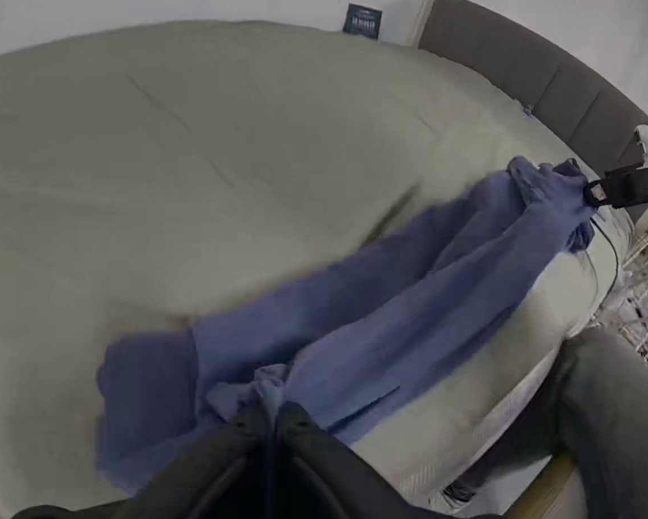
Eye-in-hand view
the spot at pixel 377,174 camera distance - 0.363 meters
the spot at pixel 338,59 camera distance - 0.676 meters
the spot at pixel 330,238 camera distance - 0.271 meters
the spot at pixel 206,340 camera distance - 0.163 meters
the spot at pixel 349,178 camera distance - 0.338 meters
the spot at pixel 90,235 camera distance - 0.201 meters
